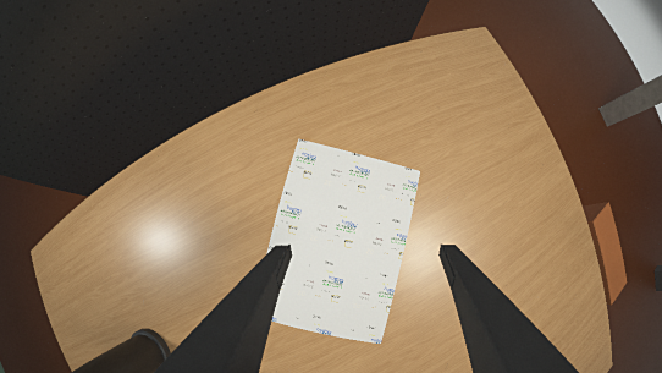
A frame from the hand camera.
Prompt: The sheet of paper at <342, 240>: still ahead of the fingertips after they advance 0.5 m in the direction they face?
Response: no

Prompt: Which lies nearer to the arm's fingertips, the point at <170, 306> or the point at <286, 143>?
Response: point at <286, 143>

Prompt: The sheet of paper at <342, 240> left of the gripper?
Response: yes

